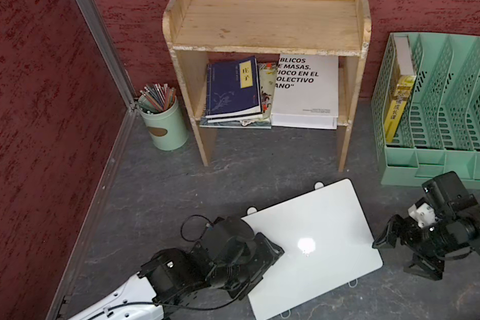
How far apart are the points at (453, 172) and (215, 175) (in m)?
0.64
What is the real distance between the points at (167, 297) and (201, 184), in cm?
53.4
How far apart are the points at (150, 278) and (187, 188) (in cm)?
50.3
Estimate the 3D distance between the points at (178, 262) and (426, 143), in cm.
82.5
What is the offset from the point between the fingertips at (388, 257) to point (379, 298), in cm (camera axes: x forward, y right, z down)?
6.8, -0.3, 11.6
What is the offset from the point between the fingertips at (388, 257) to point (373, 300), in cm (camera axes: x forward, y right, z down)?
6.7, -1.6, 11.9
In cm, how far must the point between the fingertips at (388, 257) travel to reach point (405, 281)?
14.0
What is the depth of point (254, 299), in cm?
76.8
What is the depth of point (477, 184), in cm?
99.7
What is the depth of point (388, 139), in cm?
109.5
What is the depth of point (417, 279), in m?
0.87
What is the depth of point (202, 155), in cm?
102.4
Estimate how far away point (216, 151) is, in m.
1.10
